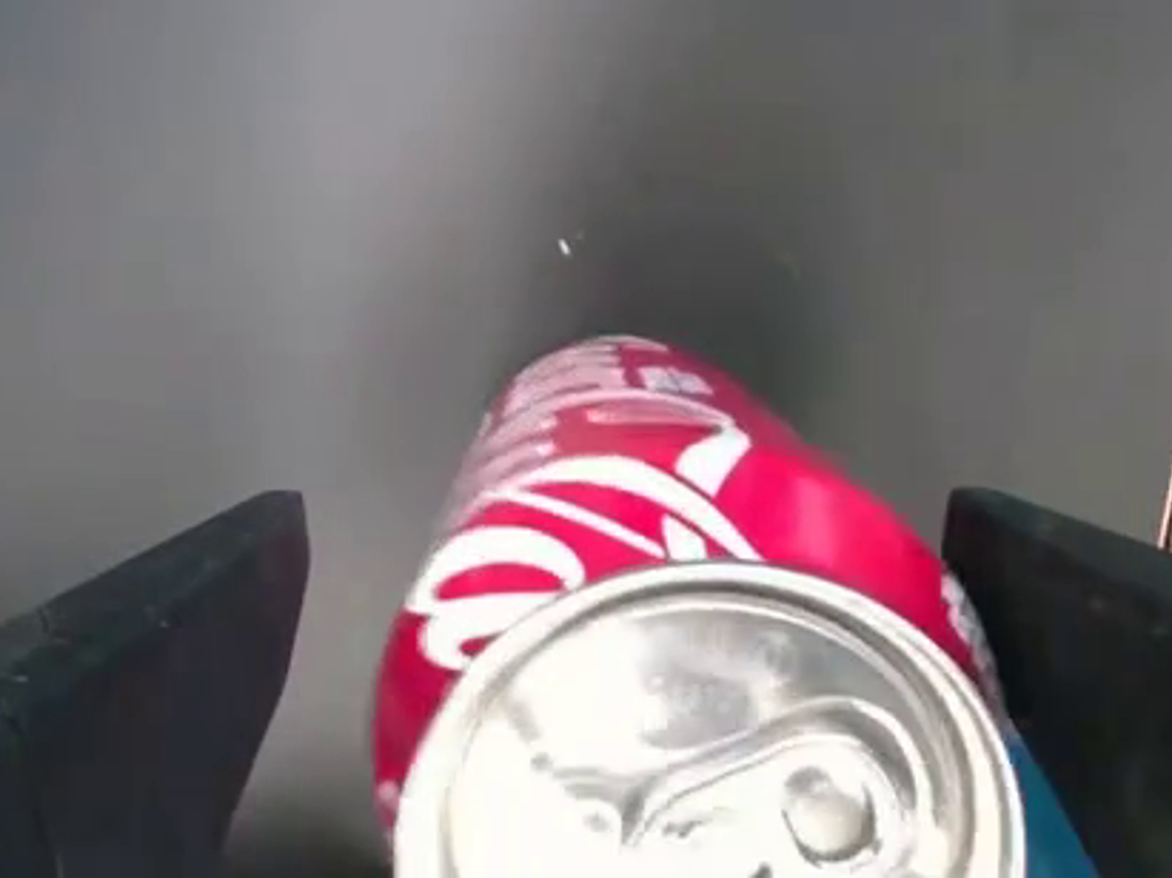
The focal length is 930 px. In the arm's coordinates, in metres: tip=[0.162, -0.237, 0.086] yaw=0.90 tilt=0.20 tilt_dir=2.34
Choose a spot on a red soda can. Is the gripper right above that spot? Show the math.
Red soda can: pixel (711, 711)
Spot straight below the gripper: (623, 536)
Gap right in the picture ≈ 0.005 m
Gap up in the picture ≈ -0.004 m
Picture right, in the arm's axes = (cos(yaw), sin(yaw)) = (cos(0.90), sin(0.90)) = (0.622, 0.783)
Picture up, in the arm's axes = (-sin(yaw), cos(yaw)) = (-0.783, 0.622)
Move = gap right · picture right + gap up · picture up = 0.005 · (0.622, 0.783) + (-0.004) · (-0.783, 0.622) = (0.006, 0.001) m
Goal = tip + move = (0.162, -0.237) + (0.006, 0.001) = (0.168, -0.236) m
Length of the move = √(0.006² + 0.001²) = 0.006 m
Lined up (within 0.02 m)? 0.006 < 0.02, so yes
